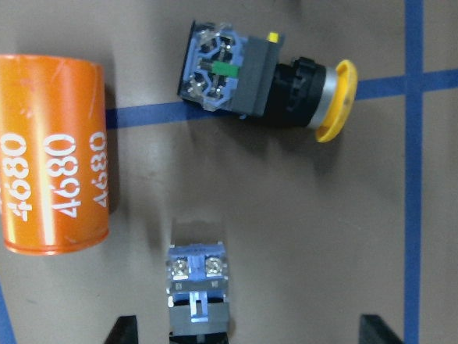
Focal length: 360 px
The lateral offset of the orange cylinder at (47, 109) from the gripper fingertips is 8.0 centimeters to the left.
